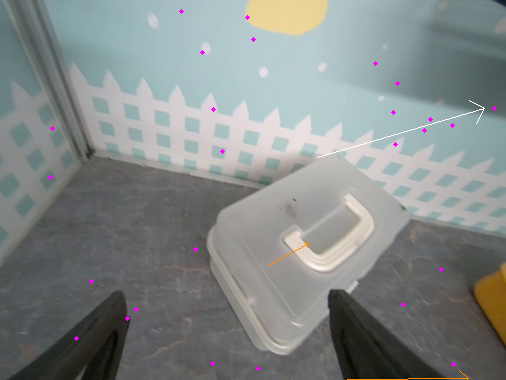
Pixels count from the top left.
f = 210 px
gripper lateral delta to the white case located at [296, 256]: 3.0 inches right
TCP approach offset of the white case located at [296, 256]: 4.3 inches
